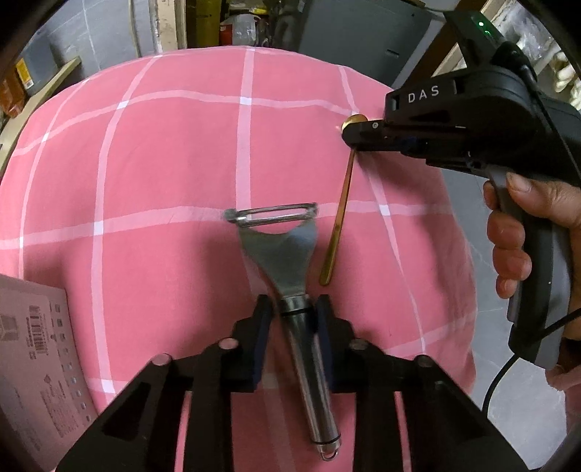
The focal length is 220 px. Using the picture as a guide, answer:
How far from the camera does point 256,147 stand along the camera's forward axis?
0.15 m

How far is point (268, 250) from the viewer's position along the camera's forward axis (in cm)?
13.1

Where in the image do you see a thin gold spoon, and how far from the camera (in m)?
(338, 225), 0.151 m

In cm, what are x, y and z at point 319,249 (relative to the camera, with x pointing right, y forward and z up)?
(1.8, 14.2, -0.3)

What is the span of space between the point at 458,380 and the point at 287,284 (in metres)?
0.20

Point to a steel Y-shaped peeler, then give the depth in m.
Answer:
[281,251], 0.132 m

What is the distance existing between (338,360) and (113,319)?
0.455ft

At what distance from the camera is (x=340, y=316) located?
0.447 ft

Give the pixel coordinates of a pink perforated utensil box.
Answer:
(40,363)

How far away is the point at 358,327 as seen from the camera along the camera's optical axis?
13.6 cm

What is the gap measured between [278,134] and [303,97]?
6.2 centimetres

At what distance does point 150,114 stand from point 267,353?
0.20m

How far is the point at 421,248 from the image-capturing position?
16.6 cm

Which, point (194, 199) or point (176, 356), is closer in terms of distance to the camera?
point (176, 356)

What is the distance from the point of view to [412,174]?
0.19 metres

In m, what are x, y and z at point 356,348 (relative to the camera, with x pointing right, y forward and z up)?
(0.023, 0.072, -0.037)

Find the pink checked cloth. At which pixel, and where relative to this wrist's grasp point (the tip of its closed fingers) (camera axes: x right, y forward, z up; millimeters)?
[163,163], offset (-91, 1, 92)

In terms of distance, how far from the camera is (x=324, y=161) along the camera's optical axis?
16.5cm

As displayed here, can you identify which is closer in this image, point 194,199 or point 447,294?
point 194,199

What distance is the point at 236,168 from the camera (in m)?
0.15

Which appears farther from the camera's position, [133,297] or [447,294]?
[447,294]
